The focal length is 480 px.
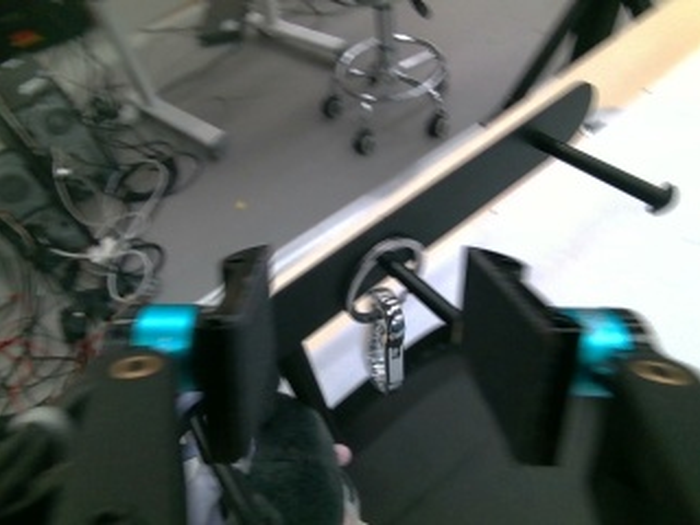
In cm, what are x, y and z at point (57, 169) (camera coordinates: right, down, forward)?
(-79.5, -25.3, 124.0)

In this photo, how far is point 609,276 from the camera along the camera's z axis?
0.34 metres

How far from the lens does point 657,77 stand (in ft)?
1.58

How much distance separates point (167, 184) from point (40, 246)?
0.40 m

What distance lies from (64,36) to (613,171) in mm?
2758

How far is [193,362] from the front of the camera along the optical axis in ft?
0.24

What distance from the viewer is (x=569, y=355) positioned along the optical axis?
0.240 ft

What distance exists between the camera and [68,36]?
2.22m

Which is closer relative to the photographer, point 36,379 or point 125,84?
point 36,379

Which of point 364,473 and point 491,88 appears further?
point 491,88

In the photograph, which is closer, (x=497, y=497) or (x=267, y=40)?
(x=497, y=497)

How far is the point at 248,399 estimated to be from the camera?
3.06 inches

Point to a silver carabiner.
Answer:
[386,337]

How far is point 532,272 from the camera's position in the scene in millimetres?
345

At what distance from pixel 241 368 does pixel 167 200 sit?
146.8 cm

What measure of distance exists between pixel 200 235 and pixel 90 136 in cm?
46.9

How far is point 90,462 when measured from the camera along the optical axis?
0.05m

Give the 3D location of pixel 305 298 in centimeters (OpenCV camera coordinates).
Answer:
(-1.2, 1.0, 12.7)
